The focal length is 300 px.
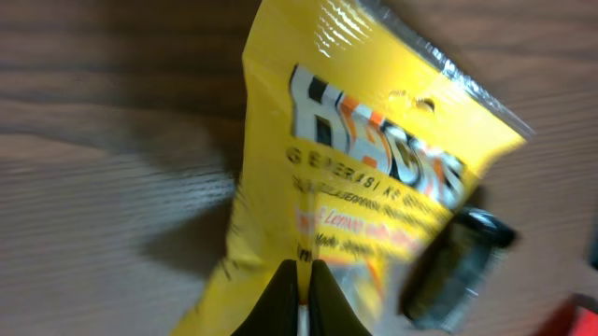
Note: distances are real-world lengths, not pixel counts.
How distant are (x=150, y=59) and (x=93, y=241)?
0.266 ft

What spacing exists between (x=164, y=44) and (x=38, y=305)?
0.13m

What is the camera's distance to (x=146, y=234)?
13.3 centimetres

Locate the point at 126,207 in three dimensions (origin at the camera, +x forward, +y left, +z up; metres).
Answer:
(0.127, 0.074, -0.017)

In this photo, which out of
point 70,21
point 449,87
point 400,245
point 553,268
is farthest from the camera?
point 553,268

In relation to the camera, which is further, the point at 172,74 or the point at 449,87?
the point at 449,87

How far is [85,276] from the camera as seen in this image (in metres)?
0.13

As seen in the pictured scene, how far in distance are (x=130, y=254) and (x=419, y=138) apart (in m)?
0.14

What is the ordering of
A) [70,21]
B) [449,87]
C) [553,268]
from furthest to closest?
[553,268] > [449,87] > [70,21]

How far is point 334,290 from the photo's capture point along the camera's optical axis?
7.1 cm

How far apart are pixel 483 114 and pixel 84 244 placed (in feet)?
0.62

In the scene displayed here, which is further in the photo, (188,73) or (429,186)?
(429,186)

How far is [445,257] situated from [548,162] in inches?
3.08

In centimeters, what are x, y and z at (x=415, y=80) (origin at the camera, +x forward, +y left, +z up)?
(13.0, -4.9, 3.8)

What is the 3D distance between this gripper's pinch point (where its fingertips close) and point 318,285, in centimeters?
2.2

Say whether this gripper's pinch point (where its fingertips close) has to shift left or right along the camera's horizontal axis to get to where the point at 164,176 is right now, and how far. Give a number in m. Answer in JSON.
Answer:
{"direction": "left", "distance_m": 0.056}

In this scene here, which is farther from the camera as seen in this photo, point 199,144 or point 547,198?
point 547,198

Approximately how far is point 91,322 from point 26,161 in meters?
0.08

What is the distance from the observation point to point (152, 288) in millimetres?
142

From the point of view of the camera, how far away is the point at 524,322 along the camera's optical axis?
208 mm

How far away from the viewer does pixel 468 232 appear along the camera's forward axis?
0.487ft

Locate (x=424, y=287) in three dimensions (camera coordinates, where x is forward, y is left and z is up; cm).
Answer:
(16.6, -6.7, -6.6)

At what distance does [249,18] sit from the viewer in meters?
0.11

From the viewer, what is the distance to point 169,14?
10.7cm

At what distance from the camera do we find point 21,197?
118 millimetres

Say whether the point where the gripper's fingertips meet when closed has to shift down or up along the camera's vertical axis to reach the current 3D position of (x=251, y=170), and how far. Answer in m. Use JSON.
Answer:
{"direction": "up", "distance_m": 0.033}

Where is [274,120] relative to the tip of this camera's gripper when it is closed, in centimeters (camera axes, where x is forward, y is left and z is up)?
(2.5, 1.0, 5.3)
